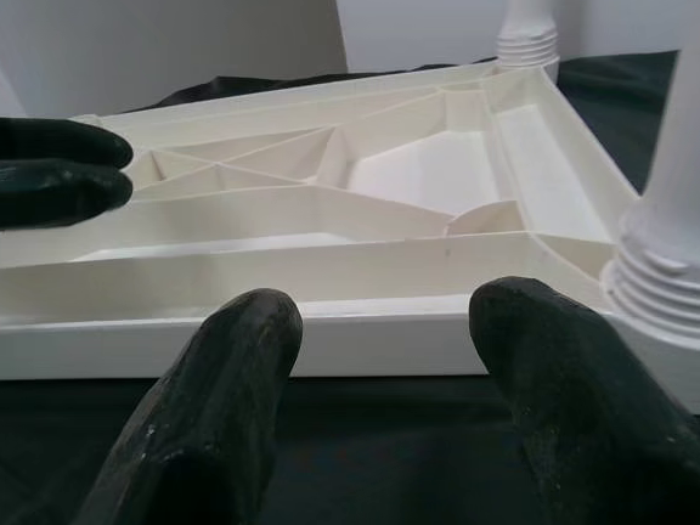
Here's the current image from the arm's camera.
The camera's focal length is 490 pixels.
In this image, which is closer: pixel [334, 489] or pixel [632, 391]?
Pixel [632, 391].
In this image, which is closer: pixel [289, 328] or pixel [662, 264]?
Pixel [289, 328].
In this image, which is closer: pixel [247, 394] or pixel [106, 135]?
Pixel [247, 394].
